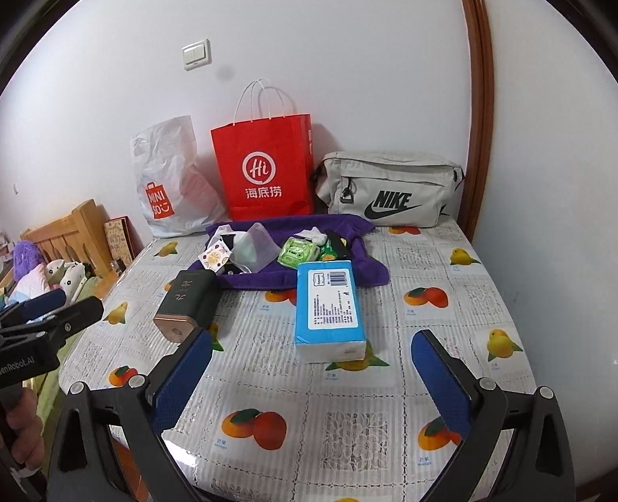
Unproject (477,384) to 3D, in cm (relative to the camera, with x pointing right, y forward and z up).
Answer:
(6.0, 6.1, -4.6)

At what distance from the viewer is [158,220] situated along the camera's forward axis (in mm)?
587

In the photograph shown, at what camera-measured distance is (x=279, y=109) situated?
1.946 feet

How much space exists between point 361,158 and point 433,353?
0.531m

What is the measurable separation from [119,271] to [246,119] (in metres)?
0.776

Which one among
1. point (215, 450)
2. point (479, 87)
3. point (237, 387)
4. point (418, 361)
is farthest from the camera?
point (479, 87)

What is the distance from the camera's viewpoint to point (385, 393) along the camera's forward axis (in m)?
0.266

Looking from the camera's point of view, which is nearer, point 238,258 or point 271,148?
point 238,258

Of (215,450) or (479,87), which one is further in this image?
(479,87)

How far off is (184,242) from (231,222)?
0.158 m

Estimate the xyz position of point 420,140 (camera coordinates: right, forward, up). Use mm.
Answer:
(321, 603, 322)

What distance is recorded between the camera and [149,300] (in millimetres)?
438

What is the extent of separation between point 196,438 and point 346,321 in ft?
0.853

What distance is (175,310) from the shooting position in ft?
1.085

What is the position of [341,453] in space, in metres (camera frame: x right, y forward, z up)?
(0.036, 0.208, -0.234)

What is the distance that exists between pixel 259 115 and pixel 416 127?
446 mm

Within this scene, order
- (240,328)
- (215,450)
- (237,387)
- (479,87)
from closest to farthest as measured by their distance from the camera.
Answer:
(215,450), (237,387), (240,328), (479,87)

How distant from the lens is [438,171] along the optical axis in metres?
0.532

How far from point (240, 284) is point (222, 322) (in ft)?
0.260

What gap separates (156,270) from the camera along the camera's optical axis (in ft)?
1.721

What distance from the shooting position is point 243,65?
51.8 cm

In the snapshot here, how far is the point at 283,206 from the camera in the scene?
0.621 m

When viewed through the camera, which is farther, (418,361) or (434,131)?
(434,131)
